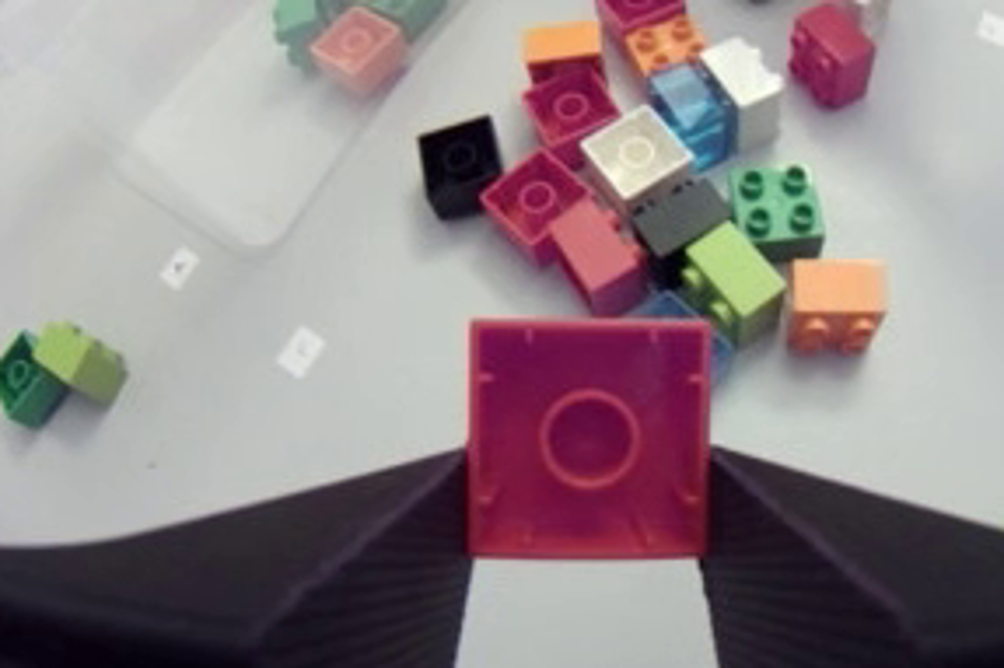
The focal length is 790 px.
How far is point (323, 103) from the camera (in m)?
0.31
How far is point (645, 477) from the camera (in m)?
0.10
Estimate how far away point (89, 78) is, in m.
0.20
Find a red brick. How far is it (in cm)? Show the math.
Pixel: (589, 428)
Edge pixels: (467, 438), (708, 438)
Span in the image = 708 - 467 = 241 px
Real span ≈ 3.2 cm
Distance from the camera = focal length × real span / span in the image = 790 × 3.2 / 241 = 10.5 cm
